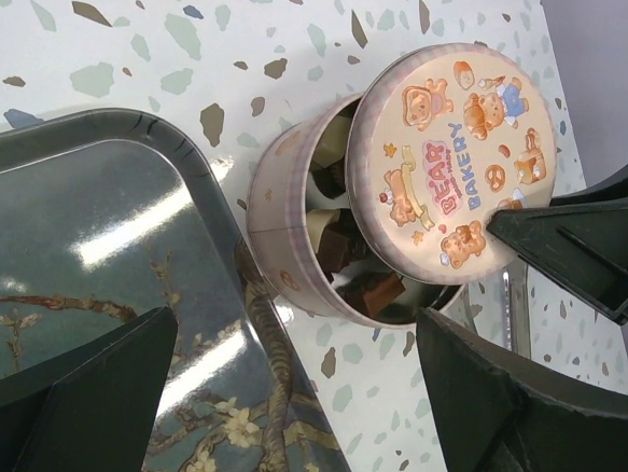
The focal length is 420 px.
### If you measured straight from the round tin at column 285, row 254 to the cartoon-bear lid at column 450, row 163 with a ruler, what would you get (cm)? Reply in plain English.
The distance separating the round tin at column 285, row 254 and the cartoon-bear lid at column 450, row 163 is roughly 10.2 centimeters.

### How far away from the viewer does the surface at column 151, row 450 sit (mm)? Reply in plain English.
In camera coordinates, the surface at column 151, row 450 has a depth of 212 millimeters.

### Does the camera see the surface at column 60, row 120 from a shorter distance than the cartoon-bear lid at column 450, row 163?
Yes.

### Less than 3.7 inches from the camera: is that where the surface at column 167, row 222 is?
No.

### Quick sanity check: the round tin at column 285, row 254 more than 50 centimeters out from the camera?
No.

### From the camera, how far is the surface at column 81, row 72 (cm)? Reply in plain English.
The surface at column 81, row 72 is at a depth of 21.1 centimeters.

